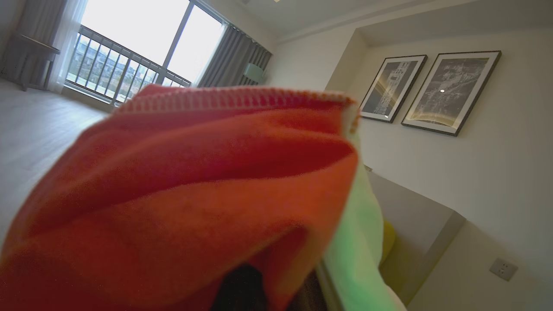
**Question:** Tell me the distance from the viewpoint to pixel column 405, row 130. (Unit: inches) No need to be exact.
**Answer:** 67 inches

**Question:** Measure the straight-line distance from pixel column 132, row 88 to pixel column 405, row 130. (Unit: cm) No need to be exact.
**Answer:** 363 centimetres

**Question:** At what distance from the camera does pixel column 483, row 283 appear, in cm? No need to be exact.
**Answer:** 100 centimetres

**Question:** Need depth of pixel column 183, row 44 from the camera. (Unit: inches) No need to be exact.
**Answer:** 131 inches

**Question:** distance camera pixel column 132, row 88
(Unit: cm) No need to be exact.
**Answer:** 320 centimetres

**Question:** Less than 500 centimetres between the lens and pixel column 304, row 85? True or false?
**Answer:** True

